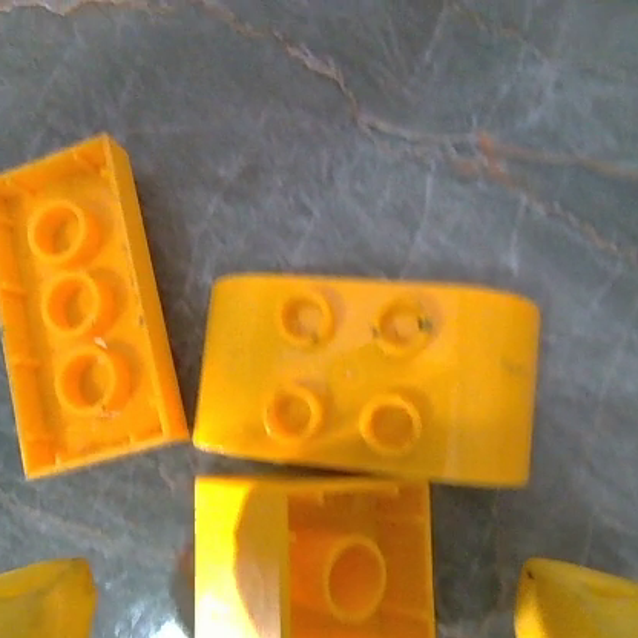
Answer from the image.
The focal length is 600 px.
which direction should the robot hand go, and how much, to face the flat plate at (80, 307) straight on
Answer:
4.7 centimetres left / 2.9 centimetres up
Please give the horizontal and the vertical move that line up the jaws with the curved four-stud brick at (367, 382).
Answer:
1.0 centimetres right / 2.7 centimetres up
Sideways and up-down adjustment to point the claw at the hollow brick at (313, 589)?
Answer:
0.1 centimetres right / 0.0 centimetres down
